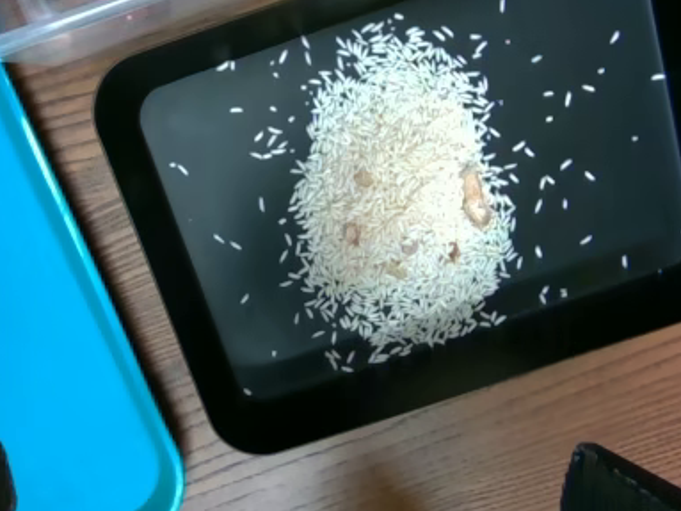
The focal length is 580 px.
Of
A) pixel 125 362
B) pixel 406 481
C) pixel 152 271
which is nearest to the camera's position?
pixel 152 271

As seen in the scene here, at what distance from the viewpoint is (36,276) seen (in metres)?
0.27

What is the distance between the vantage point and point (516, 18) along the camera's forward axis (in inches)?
10.98

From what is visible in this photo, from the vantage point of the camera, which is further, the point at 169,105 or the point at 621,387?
the point at 621,387

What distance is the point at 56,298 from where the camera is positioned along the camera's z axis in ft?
0.91

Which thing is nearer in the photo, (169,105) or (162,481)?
(169,105)

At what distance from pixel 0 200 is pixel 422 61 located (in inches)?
8.38

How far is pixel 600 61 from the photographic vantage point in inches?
11.33

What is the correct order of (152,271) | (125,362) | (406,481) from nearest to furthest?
(152,271) → (125,362) → (406,481)

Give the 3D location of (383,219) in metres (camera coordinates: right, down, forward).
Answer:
(0.020, -0.017, 0.287)

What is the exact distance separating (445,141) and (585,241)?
9.0 cm

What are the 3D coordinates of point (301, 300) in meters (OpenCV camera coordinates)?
(-0.020, 0.022, 0.291)

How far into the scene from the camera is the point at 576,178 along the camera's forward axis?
0.975 feet

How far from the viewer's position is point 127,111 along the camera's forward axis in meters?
0.26

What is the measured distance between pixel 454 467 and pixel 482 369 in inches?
2.51

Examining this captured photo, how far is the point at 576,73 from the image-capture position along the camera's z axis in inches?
11.32

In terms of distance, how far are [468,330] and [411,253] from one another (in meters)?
0.05

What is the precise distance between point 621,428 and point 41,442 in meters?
0.31

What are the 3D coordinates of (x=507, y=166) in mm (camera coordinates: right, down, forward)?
(81, -43, 291)

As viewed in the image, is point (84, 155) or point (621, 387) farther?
point (621, 387)

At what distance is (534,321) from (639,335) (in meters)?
0.05

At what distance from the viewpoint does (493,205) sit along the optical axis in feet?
0.96

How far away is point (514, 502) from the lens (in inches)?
12.92
